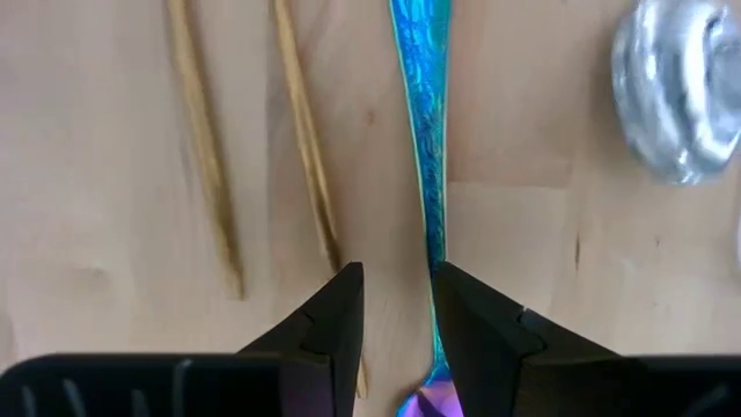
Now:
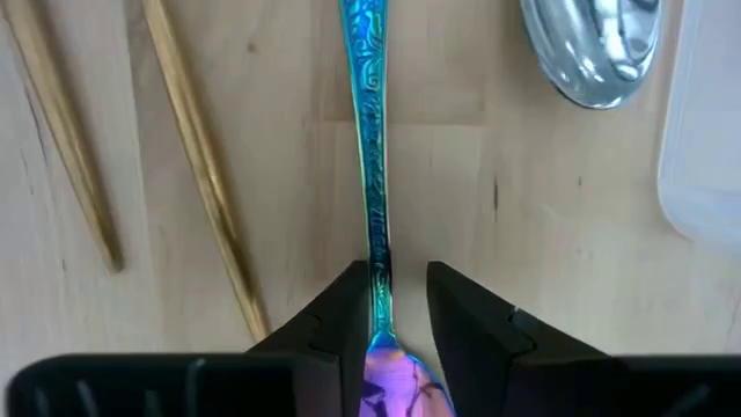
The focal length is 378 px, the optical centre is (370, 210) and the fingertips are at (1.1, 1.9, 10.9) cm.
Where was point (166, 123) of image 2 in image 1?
[295, 172]
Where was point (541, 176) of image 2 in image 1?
[621, 235]
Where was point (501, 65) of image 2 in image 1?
[590, 137]
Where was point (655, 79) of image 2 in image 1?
[738, 161]
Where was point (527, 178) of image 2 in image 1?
[608, 237]
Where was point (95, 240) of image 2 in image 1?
[222, 263]
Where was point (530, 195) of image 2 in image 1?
[611, 251]
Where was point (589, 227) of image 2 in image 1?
[666, 282]
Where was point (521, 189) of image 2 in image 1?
[602, 246]
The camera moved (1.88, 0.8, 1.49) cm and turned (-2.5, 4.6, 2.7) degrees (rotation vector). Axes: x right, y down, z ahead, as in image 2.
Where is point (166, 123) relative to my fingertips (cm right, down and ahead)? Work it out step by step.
Same point in image 1: (295, 172)
Lens distortion: small
Without the rotation = (295, 172) rotated by (2.5, -4.6, -2.7) degrees = (260, 159)
Shift in x = 260 - 166 = 94 px
Pixels from centre = 260 - 370 = -110 px
Depth = (focal length · move right - pixels from centre · move ahead) / shift = (378 · 1.88 - (-110) · 1.49) / 94 = (710.64 - (-163.9)) / 94 = 874.54 / 94 = 9.3 cm
Right of the camera = (x - centre x) · depth / focal length = (166 - 370) · 9.3 / 378 = -5.0 cm
Down from the camera = (y - centre y) · depth / focal length = (123 - 210) · 9.3 / 378 = -2.1 cm
From the fingertips = (right, down, depth) - fingertips = (-5.0, -2.1, 9.3) - (1.1, 1.9, 10.9) = (-6.1, -4.0, -1.6) cm
If I closed now, would that point be between the fingertips? no
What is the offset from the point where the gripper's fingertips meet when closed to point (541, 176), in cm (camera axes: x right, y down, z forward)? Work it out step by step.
Same point in image 1: (621, 235)
Lens distortion: small
Without the rotation = (621, 235) rotated by (2.5, -4.6, -2.7) degrees = (580, 207)
Shift in x = 580 - 541 = 39 px
Pixels from centre = 580 - 370 = 210 px
Depth = (focal length · move right - pixels from centre · move ahead) / shift = (378 · 1.88 - 210 · 1.49) / 39 = (710.64 - 312.9) / 39 = 397.74 / 39 = 10.2 cm
Right of the camera = (x - centre x) · depth / focal length = (541 - 370) · 10.2 / 378 = 4.6 cm
Down from the camera = (y - centre y) · depth / focal length = (176 - 210) · 10.2 / 378 = -0.9 cm
From the fingertips = (right, down, depth) - fingertips = (4.6, -0.9, 10.2) - (1.1, 1.9, 10.9) = (3.5, -2.8, -0.7) cm
If I closed now, would that point be between the fingertips? no
